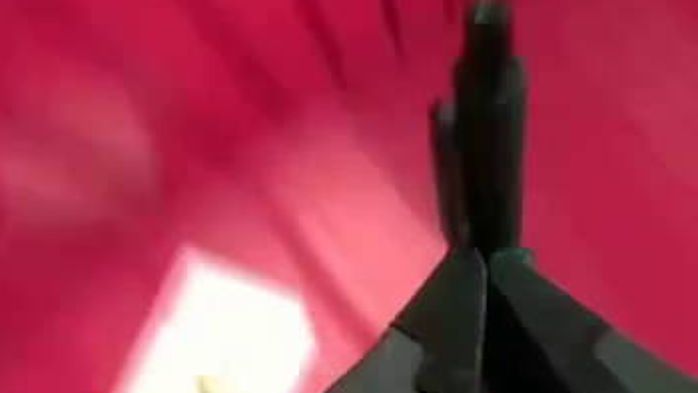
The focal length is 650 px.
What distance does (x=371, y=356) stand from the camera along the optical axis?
0.227 ft

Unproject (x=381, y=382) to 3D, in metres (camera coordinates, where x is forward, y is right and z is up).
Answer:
(0.063, 0.003, -0.018)

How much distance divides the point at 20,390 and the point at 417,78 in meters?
0.23

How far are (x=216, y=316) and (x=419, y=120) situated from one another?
0.13 metres

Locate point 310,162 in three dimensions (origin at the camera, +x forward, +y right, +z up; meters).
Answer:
(0.312, -0.017, 0.017)

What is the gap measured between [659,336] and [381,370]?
0.794 ft

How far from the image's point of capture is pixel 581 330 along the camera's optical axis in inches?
2.85

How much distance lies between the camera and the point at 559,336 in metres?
0.07

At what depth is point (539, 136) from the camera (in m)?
0.29

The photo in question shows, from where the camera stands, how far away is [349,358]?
29.2 centimetres

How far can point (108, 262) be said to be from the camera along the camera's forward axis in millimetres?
309

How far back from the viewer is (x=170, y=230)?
31.3 cm

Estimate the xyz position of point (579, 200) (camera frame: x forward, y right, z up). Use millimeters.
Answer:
(283, 104, -2)

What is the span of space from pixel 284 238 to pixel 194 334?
0.06 metres

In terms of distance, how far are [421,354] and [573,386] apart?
16mm

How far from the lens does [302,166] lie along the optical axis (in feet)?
1.02

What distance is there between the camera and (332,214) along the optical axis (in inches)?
12.05

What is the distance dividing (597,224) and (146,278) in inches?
8.15
